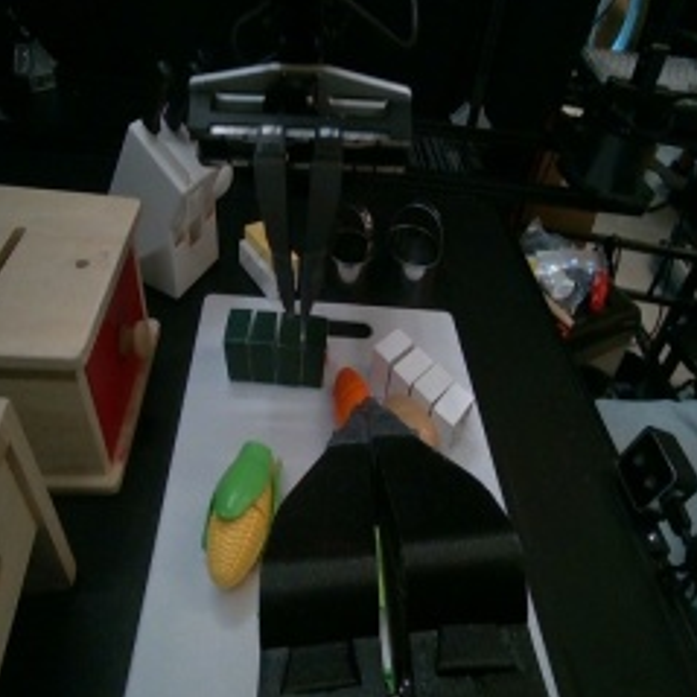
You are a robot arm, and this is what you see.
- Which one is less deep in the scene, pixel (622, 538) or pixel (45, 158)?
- Pixel (622, 538)
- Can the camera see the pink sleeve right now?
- No
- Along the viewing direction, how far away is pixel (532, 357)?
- Approximately 0.474 meters
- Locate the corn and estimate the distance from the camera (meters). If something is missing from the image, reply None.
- (243, 514), 0.295 meters
